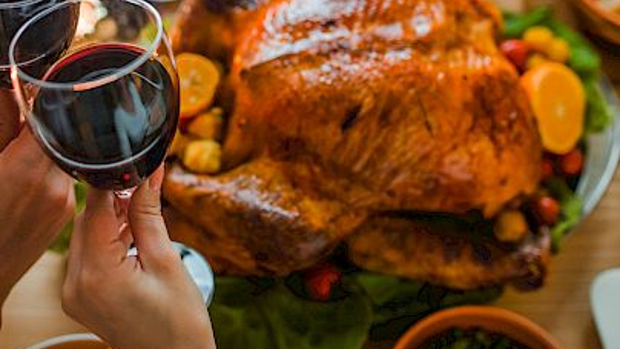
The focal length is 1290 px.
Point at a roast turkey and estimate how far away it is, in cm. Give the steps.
Pixel: (361, 125)
Edge pixels: (174, 42), (545, 235)
Apparent span = sqrt((545 - 174)^2 + (235 - 42)^2) = 418 px
Actual span: about 35.7 cm
Depth = focal length * actual span / apparent span = 1290 * 35.7 / 418 = 110.2 cm
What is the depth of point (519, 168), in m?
1.10
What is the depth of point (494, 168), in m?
1.08
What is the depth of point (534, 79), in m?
1.18
